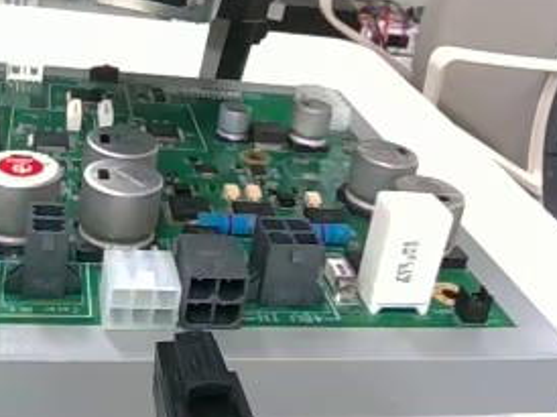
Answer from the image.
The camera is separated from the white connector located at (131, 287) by 15 centimeters.
